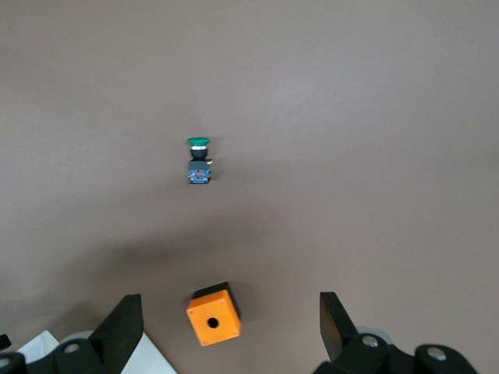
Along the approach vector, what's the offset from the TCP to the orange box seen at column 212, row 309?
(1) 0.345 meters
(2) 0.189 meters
(1)
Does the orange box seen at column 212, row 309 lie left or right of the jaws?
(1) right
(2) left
(2)
